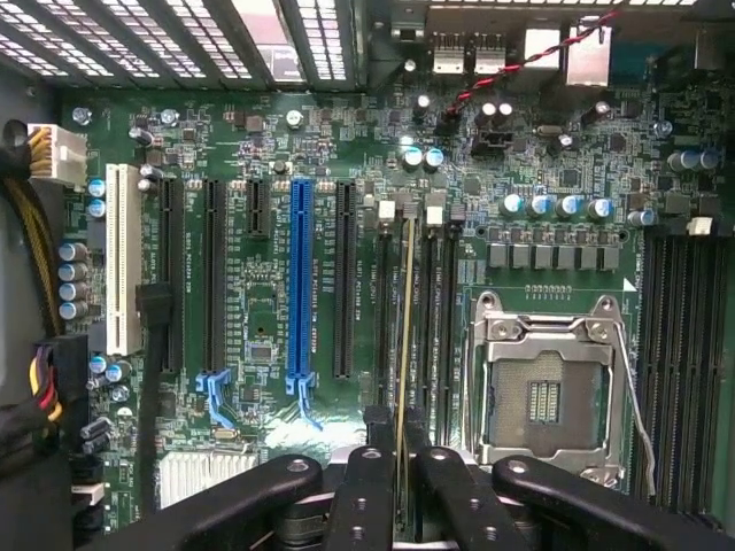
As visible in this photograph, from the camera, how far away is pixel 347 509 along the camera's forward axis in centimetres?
8.3

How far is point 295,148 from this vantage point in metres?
0.213

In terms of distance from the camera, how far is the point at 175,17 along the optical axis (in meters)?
0.149

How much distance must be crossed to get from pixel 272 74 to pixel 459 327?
142mm

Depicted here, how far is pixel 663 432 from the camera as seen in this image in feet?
0.697

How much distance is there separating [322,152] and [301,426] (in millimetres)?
132

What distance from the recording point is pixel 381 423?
0.134m

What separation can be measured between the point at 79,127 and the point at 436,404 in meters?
0.215

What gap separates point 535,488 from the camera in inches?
3.67

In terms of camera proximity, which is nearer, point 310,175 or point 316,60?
point 316,60

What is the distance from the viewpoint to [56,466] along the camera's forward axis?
0.191 m

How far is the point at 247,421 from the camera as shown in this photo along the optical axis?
21.9 centimetres

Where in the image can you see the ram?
[404,332]

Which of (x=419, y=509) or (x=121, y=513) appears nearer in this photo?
(x=419, y=509)

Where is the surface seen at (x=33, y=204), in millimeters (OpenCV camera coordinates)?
(-145, -33, 195)

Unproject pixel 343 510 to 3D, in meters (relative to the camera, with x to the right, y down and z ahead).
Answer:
(-0.004, 0.042, 0.082)

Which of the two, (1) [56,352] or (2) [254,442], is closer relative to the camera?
(1) [56,352]

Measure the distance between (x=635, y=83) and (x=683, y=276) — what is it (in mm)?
94
